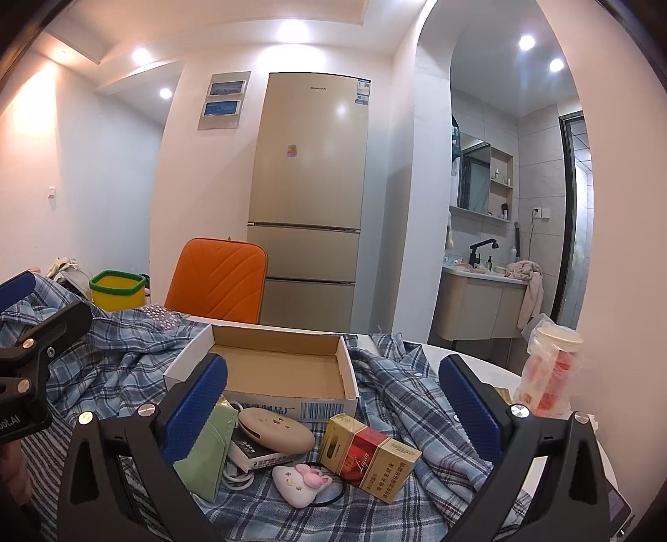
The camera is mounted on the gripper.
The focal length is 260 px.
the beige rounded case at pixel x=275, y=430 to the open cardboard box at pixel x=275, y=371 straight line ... 17.9 cm
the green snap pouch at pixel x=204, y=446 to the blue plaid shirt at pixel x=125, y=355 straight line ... 24.8 cm
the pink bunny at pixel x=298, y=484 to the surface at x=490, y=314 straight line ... 161.0 cm
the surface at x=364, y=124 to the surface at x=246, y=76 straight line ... 112.9 cm
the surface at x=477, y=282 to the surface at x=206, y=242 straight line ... 138.6 cm
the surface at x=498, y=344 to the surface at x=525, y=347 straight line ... 35.0 cm
